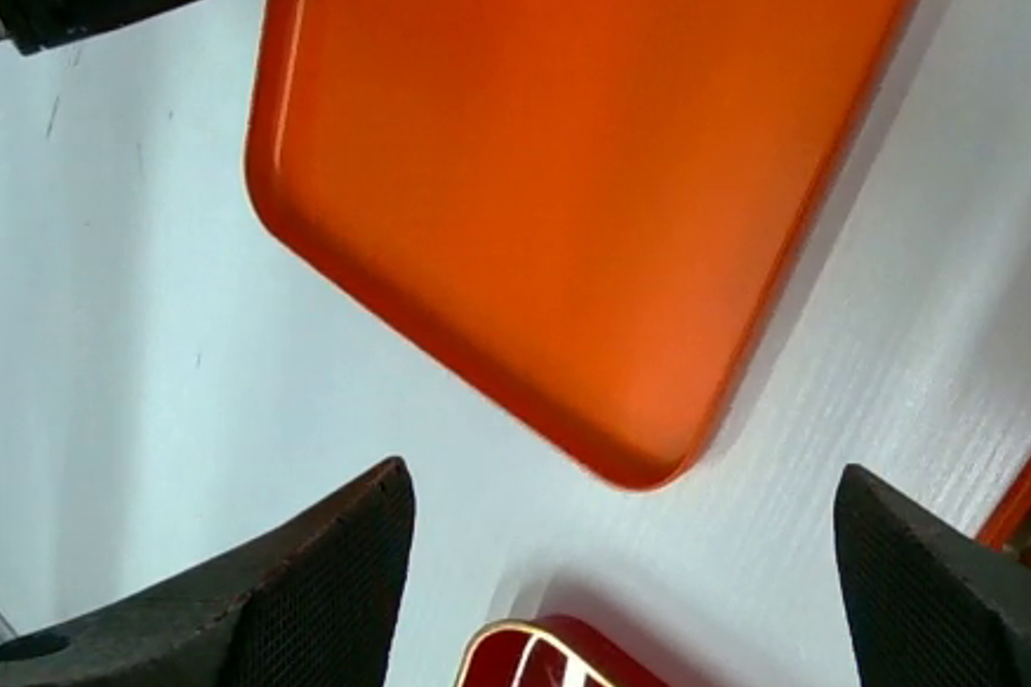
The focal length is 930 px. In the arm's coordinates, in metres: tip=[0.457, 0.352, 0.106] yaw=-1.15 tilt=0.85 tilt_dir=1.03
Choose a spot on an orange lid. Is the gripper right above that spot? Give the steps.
Orange lid: pixel (570, 62)
Spot straight below the gripper: (817, 384)
Error right in the picture ~ -0.067 m
Error up in the picture ~ 0.075 m
Picture right, in the arm's axes = (cos(yaw), sin(yaw)) = (cos(-1.15), sin(-1.15)) = (0.408, -0.913)
Picture up, in the arm's axes = (-sin(yaw), cos(yaw)) = (0.913, 0.408)
Move = error right * picture right + error up * picture up = -0.067 * (0.408, -0.913) + 0.075 * (0.913, 0.408) = (0.041, 0.092) m
Target = tip + move = (0.457, 0.352) + (0.041, 0.092) = (0.498, 0.444) m
Distance to move = sqrt(0.041**2 + 0.092**2) = 0.101 m
Lined up (within 0.02 m)? 0.101 >= 0.02, so no
